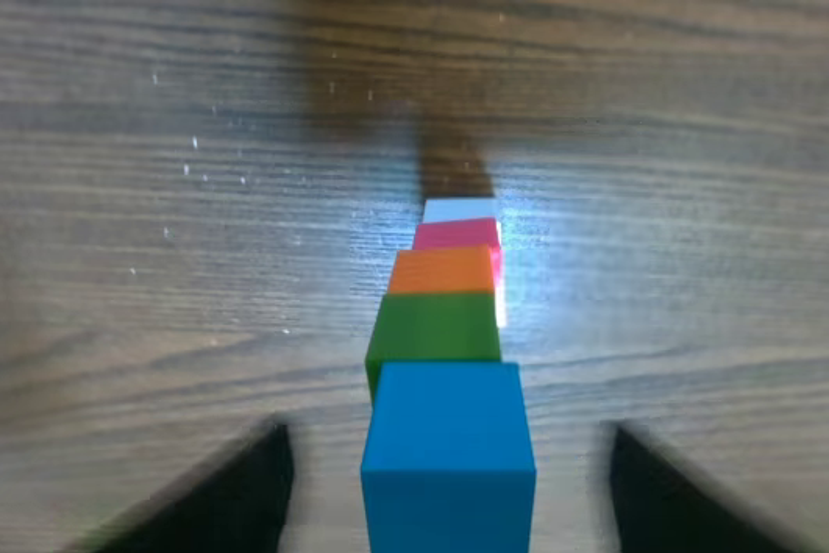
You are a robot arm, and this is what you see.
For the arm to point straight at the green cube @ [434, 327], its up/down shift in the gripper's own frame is seventeen millimetres up.
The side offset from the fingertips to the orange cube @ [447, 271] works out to one millimetre to the left.
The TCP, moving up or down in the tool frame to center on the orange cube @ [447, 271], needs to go nineteen millimetres up.
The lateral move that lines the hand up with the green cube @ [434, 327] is three millimetres to the left.
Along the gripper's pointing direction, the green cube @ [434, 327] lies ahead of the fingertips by sixteen millimetres.
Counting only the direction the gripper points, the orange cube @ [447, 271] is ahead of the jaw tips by thirty-eight millimetres.
